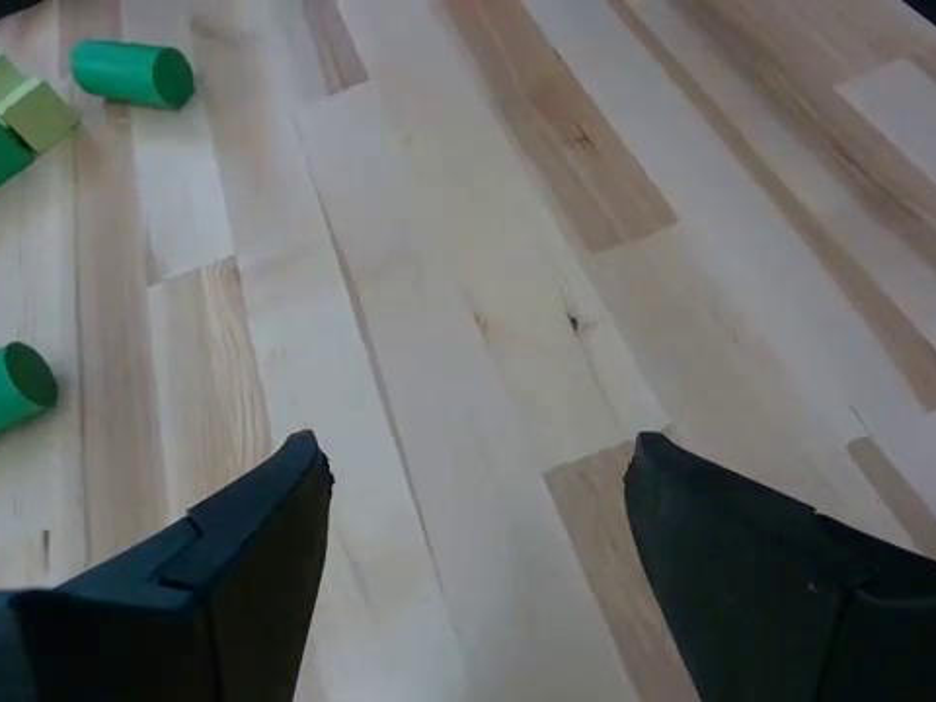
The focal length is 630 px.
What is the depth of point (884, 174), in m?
0.237
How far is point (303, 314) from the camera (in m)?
0.261
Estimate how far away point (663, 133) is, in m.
0.268
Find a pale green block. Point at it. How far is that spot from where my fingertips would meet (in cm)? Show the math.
Where the fingertips would meet: pixel (476, 467), depth ≈ 11.0 cm
Pale green block: pixel (36, 114), depth ≈ 33.9 cm
Forward = object depth − fingertip depth = 33.9 − 11.0 = 22.9 cm
Right of the fingertips ≈ -21.7 cm
Down from the fingertips ≈ -15.1 cm
Total distance = √(forward² + right² + down²) = √(22.9² + (-21.7)² + (-15.1)²) = 35.0 cm
